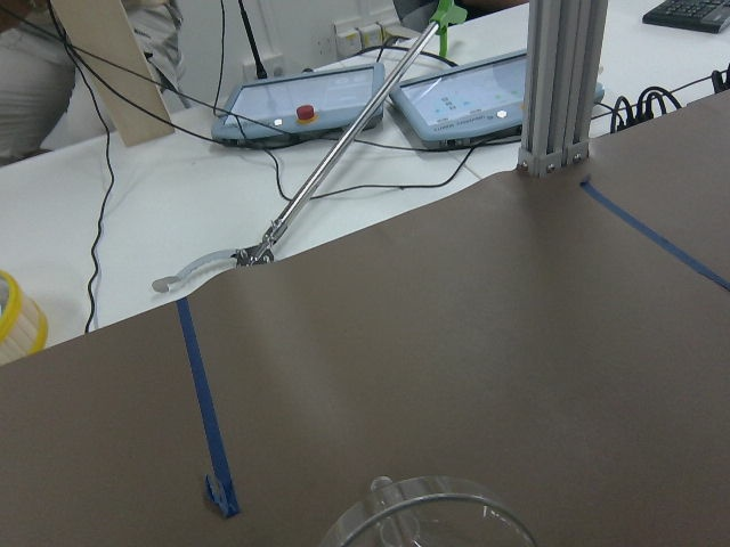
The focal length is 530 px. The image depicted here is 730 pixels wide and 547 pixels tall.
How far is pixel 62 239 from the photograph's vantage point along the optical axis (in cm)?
78.0

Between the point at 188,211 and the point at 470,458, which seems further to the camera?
the point at 188,211

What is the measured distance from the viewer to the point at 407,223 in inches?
20.34

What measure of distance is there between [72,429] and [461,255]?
344 mm

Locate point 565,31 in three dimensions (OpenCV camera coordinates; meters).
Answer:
(0.168, -0.206, 0.444)

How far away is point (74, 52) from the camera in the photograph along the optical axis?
0.852 metres

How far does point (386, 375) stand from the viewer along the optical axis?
15.47 inches

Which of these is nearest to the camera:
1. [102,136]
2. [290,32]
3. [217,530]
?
[217,530]

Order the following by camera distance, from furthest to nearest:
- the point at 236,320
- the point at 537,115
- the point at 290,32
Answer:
the point at 290,32 > the point at 537,115 > the point at 236,320

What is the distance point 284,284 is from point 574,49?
12.83 inches

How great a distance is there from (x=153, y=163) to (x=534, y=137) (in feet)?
2.174

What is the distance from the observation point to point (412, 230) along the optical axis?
509 millimetres

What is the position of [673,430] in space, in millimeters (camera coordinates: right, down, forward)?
(193, 97, 330)

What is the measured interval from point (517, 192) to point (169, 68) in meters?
1.065

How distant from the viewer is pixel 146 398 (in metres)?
0.412

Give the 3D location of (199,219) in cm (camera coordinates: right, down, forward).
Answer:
(-24.0, -8.2, 76.6)

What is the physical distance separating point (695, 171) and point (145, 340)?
53.8 centimetres

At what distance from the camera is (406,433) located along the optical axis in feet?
1.170

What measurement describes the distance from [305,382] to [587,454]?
19.9cm

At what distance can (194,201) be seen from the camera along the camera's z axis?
80.3cm

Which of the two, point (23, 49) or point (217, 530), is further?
point (23, 49)

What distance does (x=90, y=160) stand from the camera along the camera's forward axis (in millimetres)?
951

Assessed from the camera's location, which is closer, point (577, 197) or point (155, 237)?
point (577, 197)
